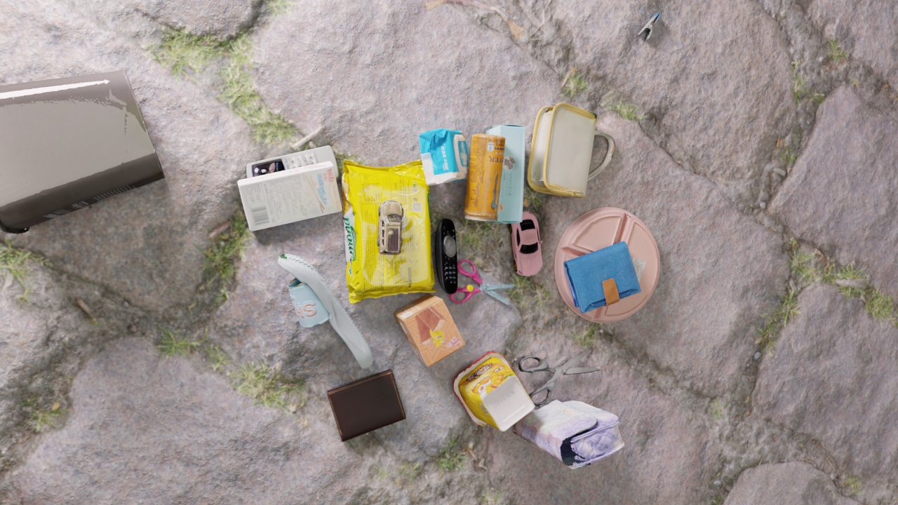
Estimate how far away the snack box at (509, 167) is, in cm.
116.2
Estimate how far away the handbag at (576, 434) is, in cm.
116.2
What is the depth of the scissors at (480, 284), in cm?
119.6
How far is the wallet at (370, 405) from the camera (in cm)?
114.6
